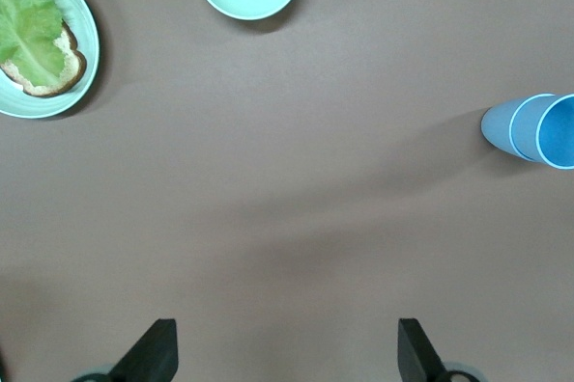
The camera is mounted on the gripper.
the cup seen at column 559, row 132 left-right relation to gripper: right
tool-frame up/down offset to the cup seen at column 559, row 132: up by 4 inches
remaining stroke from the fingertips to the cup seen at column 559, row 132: 12 inches
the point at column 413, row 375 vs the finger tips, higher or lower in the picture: lower
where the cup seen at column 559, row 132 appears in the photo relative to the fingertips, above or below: above
